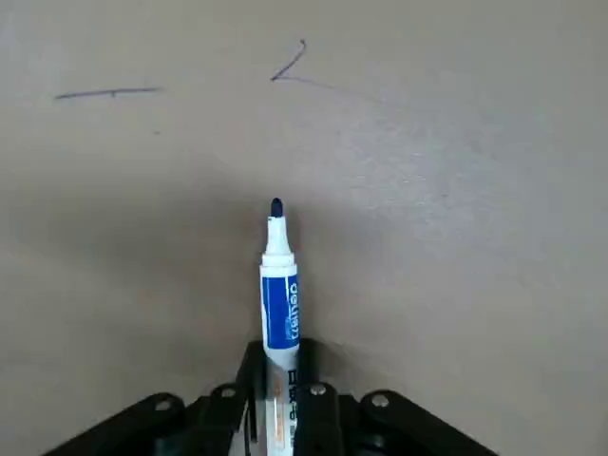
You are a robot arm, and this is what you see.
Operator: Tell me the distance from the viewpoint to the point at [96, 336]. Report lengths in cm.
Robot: Around 15.6 centimetres.
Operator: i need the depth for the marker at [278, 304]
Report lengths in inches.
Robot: Around 5.4 inches.
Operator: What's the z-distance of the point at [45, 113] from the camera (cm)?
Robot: Around 15.0 centimetres.
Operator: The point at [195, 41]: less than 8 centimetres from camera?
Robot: No.
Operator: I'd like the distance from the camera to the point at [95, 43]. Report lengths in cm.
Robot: Around 14.8 centimetres.
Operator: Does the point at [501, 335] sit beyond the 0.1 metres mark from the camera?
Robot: Yes.
